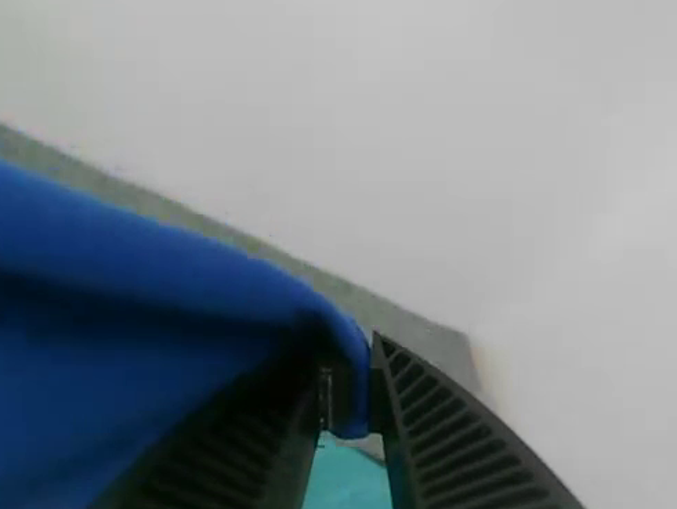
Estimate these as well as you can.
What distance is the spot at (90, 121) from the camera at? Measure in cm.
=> ~55.1 centimetres
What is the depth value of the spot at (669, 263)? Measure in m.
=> ~0.569 metres
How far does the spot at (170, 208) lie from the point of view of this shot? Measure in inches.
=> ~23.4 inches
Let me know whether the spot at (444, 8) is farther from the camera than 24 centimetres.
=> yes
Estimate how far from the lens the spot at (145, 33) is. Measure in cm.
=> ~50.8 centimetres
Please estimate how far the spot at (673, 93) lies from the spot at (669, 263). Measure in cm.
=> ~16.0 centimetres
